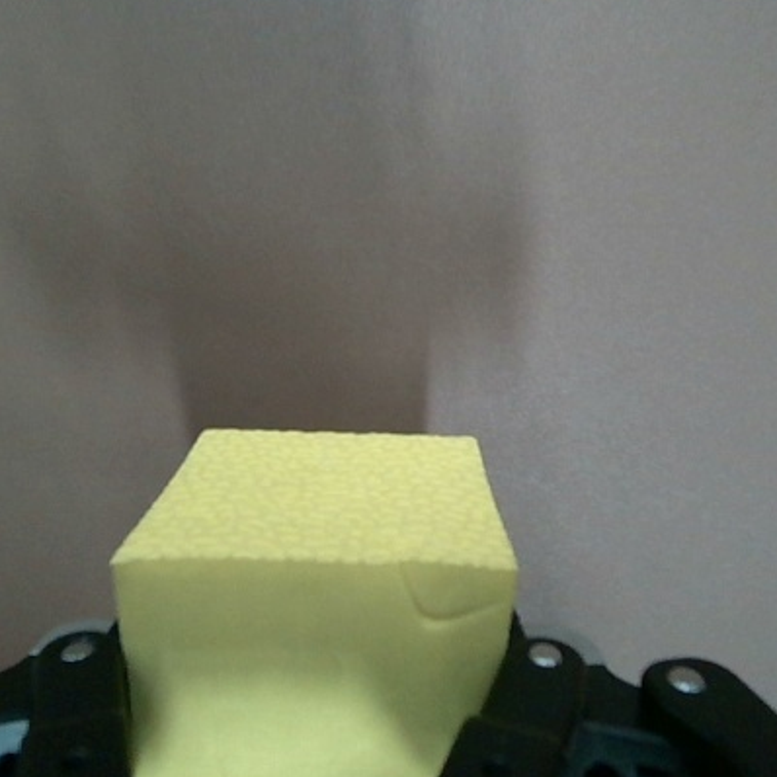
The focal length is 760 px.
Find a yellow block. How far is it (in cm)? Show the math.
Position in the image: (315, 582)
Opposite edges: (118, 606), (510, 606)
Apparent size = 510 - 118 = 392 px
Real size ≈ 5.6 cm
Depth = focal length · real size / apparent size = 760 · 5.6 / 392 = 10.9 cm
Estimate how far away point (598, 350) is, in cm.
20.6
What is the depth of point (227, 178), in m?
0.202
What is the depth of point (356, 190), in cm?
20.1
